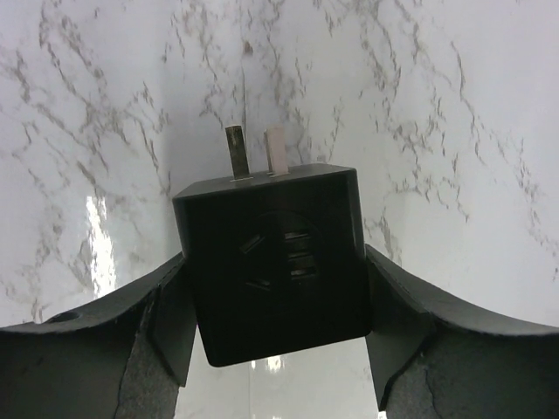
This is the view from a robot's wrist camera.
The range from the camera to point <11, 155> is 0.139 meters.
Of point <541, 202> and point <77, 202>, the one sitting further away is point <541, 202>.
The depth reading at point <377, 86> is 0.171 meters.
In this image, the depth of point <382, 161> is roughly 0.178 meters.
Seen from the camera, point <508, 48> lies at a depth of 0.184 meters.
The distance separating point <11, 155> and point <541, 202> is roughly 0.281 meters.
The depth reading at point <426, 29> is 0.171 meters.
